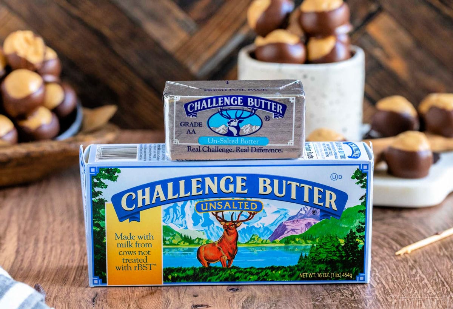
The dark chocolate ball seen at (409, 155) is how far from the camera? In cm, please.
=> About 55.0 cm.
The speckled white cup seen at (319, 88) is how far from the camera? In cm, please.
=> About 58.3 cm.
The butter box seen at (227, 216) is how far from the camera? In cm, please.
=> About 45.6 cm.
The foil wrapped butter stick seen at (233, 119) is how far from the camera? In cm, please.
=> About 44.1 cm.
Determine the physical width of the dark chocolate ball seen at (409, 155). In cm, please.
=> About 3.2 cm.
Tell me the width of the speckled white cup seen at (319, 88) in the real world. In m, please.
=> About 0.100 m.
